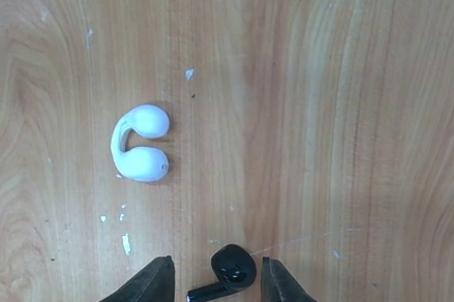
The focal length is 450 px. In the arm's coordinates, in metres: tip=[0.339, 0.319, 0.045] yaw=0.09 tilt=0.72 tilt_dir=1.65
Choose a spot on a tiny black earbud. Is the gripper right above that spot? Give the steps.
Tiny black earbud: at (232, 262)
Spot straight below the gripper: (214, 255)
Gap right in the image ≈ 0.007 m
Gap up in the image ≈ -0.003 m
Image right, in the arm's axes = (cos(yaw), sin(yaw)) = (cos(0.09), sin(0.09)) = (0.996, 0.090)
Image up, in the arm's axes = (-sin(yaw), cos(yaw)) = (-0.090, 0.996)
Move = gap right * image right + gap up * image up = 0.007 * (0.996, 0.090) + (-0.003) * (-0.090, 0.996) = (0.007, -0.002) m
Goal = tip + move = (0.339, 0.319) + (0.007, -0.002) = (0.346, 0.317) m
Length of the move = sqrt(0.007^2 + (-0.002)^2) = 0.007 m
Lined up (within 0.02 m)? 0.007 < 0.02, so yes
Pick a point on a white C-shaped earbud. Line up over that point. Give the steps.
White C-shaped earbud: at (141, 162)
Spot straight below the gripper: (214, 255)
Gap right in the image ≈ -0.025 m
Gap up in the image ≈ 0.036 m
Image right, in the arm's axes = (cos(yaw), sin(yaw)) = (cos(0.09), sin(0.09)) = (0.996, 0.090)
Image up, in the arm's axes = (-sin(yaw), cos(yaw)) = (-0.090, 0.996)
Move = gap right * image right + gap up * image up = -0.025 * (0.996, 0.090) + 0.036 * (-0.090, 0.996) = (-0.028, 0.034) m
Goal = tip + move = (0.339, 0.319) + (-0.028, 0.034) = (0.311, 0.353) m
Length of the move = sqrt((-0.028)^2 + 0.034^2) = 0.044 m
Already lined up (within 0.02 m)? 0.044 >= 0.02, so no
